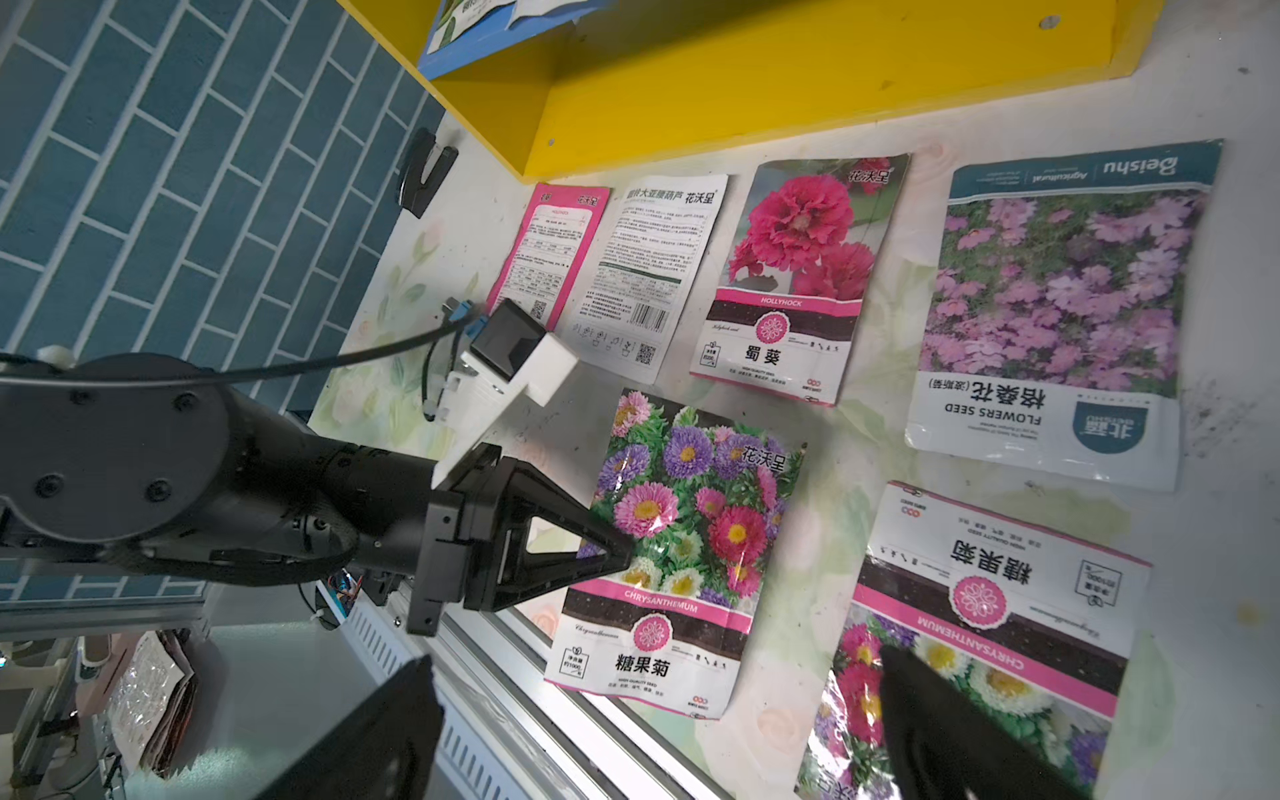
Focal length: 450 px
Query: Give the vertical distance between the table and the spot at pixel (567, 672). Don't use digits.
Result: Eight centimetres.
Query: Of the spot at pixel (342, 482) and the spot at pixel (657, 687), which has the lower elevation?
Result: The spot at pixel (657, 687).
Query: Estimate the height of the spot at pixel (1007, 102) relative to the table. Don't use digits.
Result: Zero centimetres.
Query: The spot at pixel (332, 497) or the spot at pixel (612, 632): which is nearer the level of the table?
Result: The spot at pixel (612, 632).
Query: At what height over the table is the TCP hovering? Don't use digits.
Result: Twenty-one centimetres.
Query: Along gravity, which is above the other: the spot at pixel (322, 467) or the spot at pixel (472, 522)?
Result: The spot at pixel (322, 467).
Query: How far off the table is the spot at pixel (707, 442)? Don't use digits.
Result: Eight centimetres.
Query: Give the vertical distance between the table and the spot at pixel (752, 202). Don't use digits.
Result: Zero centimetres.
